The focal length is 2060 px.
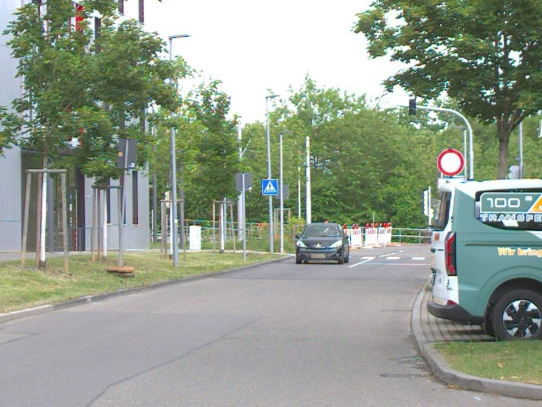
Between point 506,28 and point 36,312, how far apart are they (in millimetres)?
17225

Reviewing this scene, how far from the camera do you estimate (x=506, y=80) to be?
145 feet

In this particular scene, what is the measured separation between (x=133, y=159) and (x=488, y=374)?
32384 millimetres

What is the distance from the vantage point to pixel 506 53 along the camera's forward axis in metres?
43.7

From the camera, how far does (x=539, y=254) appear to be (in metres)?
24.1

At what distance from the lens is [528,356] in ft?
72.2

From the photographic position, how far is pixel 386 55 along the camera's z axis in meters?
44.7

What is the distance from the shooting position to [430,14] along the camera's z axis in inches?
1755

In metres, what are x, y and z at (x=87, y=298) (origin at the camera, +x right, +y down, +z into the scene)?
(-3.07, 1.58, 34.47)

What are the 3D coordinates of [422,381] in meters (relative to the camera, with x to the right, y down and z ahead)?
(1.46, 1.71, 19.96)

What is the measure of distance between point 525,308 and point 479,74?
20609 millimetres

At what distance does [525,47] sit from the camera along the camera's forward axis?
149 ft

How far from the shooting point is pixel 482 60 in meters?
43.7

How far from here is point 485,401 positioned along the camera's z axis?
17.1 m

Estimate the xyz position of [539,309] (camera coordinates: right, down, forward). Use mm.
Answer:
(3117, 1216, 24102)
